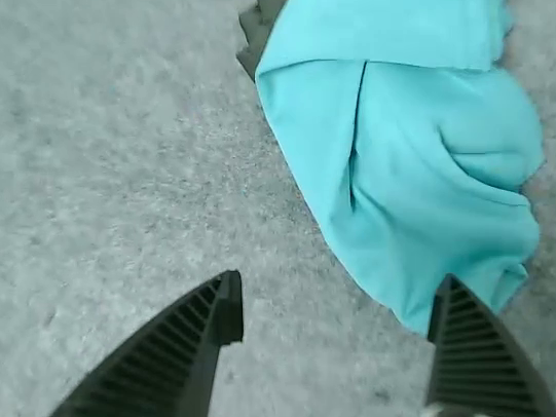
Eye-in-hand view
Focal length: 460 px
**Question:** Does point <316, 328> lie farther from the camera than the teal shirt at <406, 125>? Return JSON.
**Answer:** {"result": true}

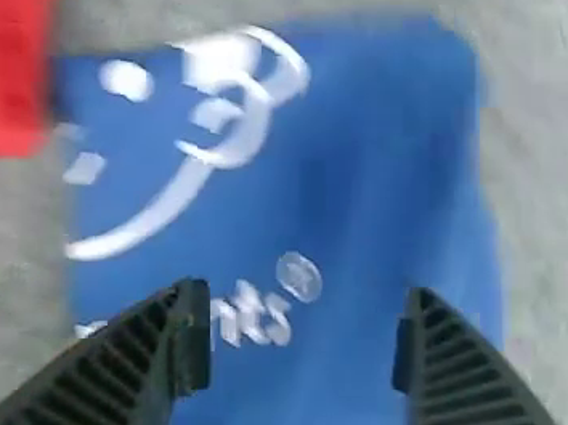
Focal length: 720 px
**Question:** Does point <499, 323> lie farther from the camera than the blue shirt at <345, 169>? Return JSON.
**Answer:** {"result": true}

